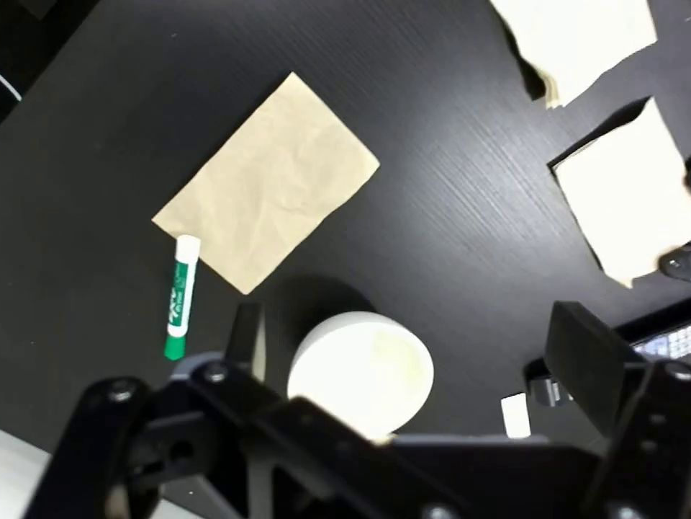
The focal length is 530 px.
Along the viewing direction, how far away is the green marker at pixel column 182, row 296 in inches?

17.3 in

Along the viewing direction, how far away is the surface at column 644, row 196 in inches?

20.9 in

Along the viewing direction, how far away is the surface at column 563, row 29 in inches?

17.5 in

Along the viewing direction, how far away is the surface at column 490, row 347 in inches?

22.7 in

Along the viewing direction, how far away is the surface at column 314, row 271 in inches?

19.1 in

